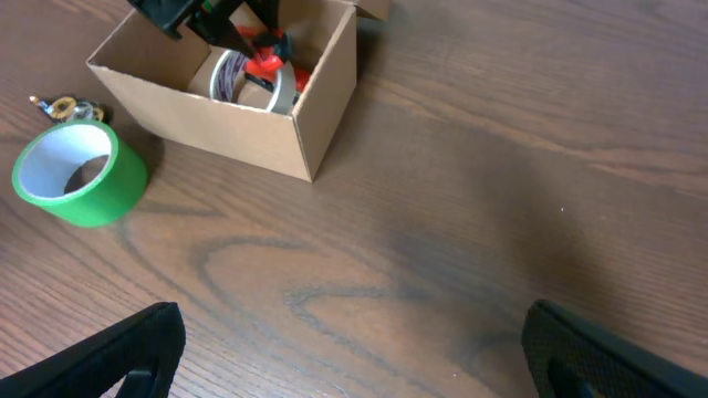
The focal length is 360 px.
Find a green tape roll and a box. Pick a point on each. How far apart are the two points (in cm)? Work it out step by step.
Green tape roll: pixel (82, 139), depth ~ 34.3 cm
Box: pixel (146, 64), depth ~ 34.9 cm
Gap in the image plane ~ 9.5 cm
Depth gap = 34.9 - 34.3 = 0.6 cm
Total distance = sqrt(gap in the image plane**2 + depth gap**2) = sqrt(9.5**2 + 0.6**2) = 9.5 cm
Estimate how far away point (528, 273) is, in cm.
30.4
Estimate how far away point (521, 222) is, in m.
0.325
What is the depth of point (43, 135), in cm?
32.2
